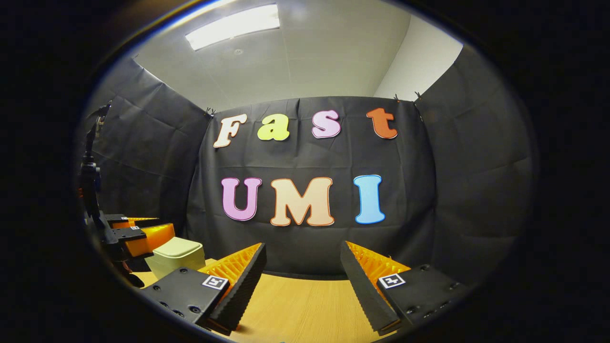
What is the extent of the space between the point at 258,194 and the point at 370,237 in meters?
0.720

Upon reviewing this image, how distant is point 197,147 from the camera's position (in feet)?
3.853

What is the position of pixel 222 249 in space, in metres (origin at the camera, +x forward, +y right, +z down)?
(0.957, -0.567, 0.524)

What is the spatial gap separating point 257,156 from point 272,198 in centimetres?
35.7

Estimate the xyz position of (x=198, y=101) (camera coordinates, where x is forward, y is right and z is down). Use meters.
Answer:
(1.720, -1.599, -1.514)

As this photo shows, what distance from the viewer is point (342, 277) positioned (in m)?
0.752

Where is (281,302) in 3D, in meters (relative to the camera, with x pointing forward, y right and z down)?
(0.476, -0.078, 0.549)

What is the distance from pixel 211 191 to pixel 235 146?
0.426 m

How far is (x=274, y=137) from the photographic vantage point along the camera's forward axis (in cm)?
102.7

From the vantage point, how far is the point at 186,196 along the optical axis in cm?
108.7

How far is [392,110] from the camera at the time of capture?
0.838m

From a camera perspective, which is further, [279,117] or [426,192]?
[279,117]

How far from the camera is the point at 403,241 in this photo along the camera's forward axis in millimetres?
684

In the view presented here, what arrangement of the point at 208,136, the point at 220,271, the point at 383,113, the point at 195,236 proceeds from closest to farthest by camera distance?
the point at 220,271 < the point at 383,113 < the point at 195,236 < the point at 208,136

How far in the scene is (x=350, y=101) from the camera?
0.944 metres

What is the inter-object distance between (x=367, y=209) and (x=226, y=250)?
3.197 ft

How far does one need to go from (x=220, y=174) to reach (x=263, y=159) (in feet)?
1.221

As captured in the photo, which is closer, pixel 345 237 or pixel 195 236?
pixel 345 237

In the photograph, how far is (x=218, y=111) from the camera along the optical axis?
1315mm

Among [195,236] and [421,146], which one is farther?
[195,236]

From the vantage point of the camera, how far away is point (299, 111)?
3.394ft

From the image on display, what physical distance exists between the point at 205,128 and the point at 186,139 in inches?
10.71

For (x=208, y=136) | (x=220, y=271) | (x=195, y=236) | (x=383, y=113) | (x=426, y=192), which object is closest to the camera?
(x=220, y=271)
